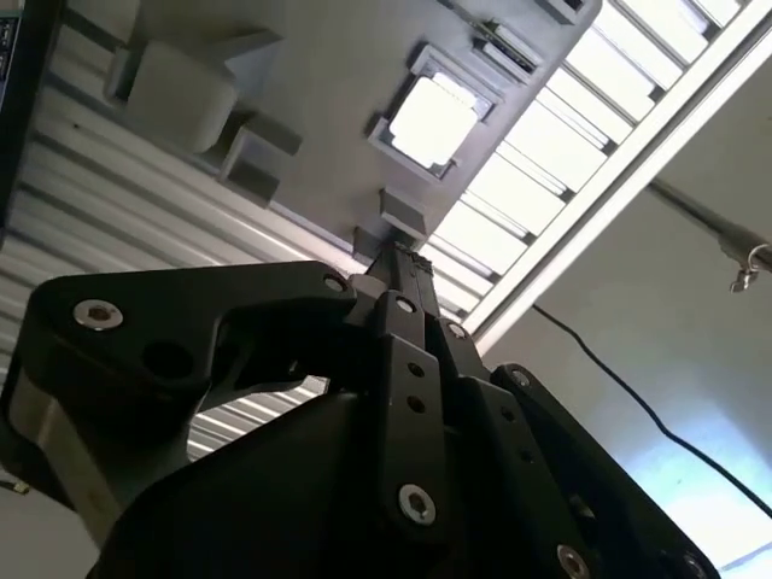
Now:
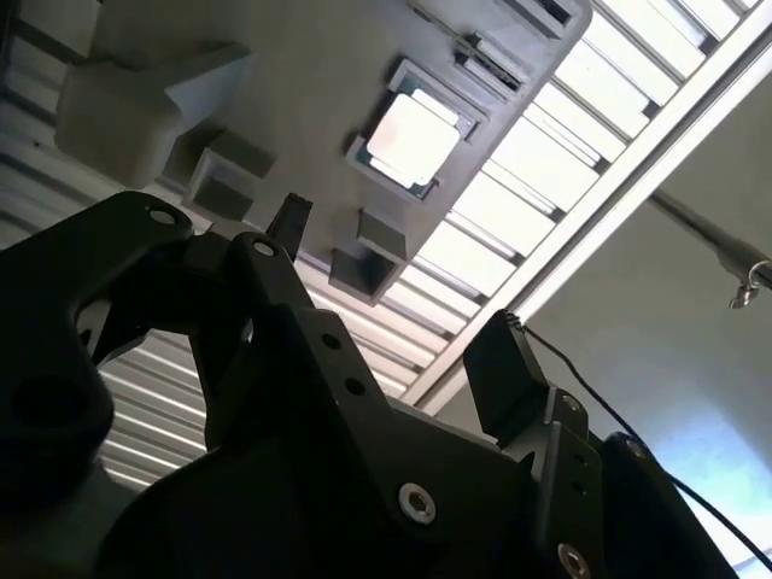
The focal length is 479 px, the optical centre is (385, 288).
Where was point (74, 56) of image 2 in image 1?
[117, 42]
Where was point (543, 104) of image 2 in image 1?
[554, 88]
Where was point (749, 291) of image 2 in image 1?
[749, 274]
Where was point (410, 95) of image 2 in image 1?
[431, 79]
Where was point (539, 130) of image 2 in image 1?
[551, 113]
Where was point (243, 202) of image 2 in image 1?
[271, 181]
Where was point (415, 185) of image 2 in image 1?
[434, 165]
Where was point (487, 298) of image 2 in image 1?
[500, 276]
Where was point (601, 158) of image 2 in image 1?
[609, 140]
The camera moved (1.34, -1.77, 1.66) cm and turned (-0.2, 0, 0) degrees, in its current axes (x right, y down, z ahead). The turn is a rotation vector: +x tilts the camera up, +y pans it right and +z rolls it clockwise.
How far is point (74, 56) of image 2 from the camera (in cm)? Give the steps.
Same point in image 1: (117, 42)
Lens distortion: small
With the camera's turn undone = (117, 42) rotated by (0.2, 0, 0) degrees = (117, 40)
Parallax in x = 117 - 74 = 43 px
Pixels from centre = 117 - 385 = -268 px
Depth = (focal length × move right - pixels from centre × move ahead) / parallax = (479 × 1.34 - (-268) × 1.66) / 43 = (641.86 - (-444.88)) / 43 = 1086.74 / 43 = 25.3 cm
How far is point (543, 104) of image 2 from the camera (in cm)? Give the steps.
Same point in image 1: (554, 88)
Lens distortion: small
With the camera's turn undone = (554, 88) rotated by (0.2, 0, 0) degrees = (554, 86)
Parallax in y = 86 - 104 = -18 px
Pixels from centre = 86 - 288 = -202 px
Depth = (focal length × move down - pixels from centre × move ahead) / parallax = (479 × (-1.77) - (-202) × 1.66) / (-18) = (-847.83 - (-335.32)) / (-18) = -512.51 / (-18) = 28.5 cm
